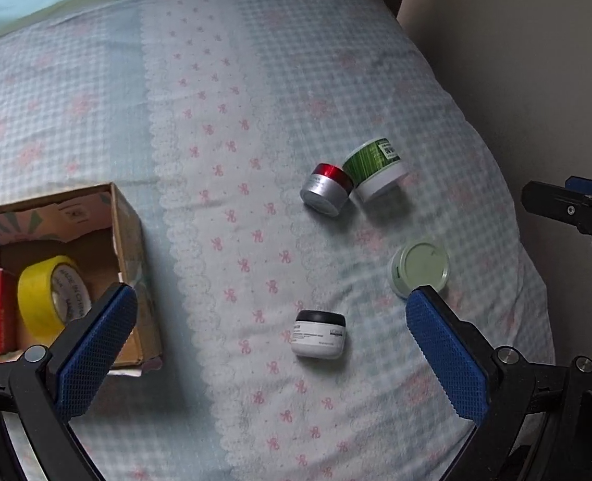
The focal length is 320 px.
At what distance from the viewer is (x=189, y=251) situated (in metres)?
0.36

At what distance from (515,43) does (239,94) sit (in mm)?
557

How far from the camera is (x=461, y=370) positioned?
78 millimetres

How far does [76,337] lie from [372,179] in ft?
1.10

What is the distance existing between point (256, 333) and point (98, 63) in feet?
1.55

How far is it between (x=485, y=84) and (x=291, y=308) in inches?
24.59

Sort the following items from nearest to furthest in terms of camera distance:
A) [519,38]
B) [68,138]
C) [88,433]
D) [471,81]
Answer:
[88,433] → [68,138] → [519,38] → [471,81]

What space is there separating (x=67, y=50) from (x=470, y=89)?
0.85 m

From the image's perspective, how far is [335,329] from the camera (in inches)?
12.52

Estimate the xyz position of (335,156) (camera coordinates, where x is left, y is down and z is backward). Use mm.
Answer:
(-53, -112, -416)

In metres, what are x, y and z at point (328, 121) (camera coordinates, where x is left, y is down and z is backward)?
(-0.047, -0.167, -0.429)

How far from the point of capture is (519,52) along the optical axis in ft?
1.45

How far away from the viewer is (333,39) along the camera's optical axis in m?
0.47

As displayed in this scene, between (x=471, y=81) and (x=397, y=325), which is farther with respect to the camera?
(x=471, y=81)

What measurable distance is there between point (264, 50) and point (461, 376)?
509 millimetres

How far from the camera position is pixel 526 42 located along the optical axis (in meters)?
0.41

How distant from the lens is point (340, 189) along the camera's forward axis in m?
0.36

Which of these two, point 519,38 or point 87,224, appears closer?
point 87,224

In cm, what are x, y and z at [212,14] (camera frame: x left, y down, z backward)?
(14.4, -39.4, -44.9)

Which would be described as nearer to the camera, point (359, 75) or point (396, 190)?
point (396, 190)

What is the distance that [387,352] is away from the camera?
36.0 centimetres

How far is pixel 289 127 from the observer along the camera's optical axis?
41.6 cm

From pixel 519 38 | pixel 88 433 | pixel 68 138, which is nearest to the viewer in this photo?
pixel 88 433
